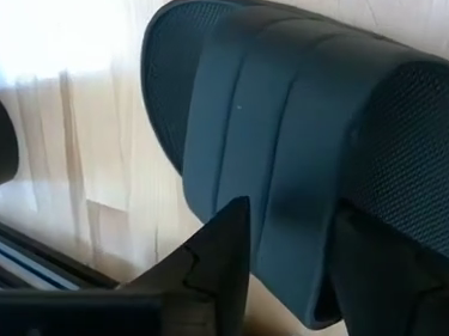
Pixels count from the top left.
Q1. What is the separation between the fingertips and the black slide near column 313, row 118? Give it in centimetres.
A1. It's 3.1 centimetres.

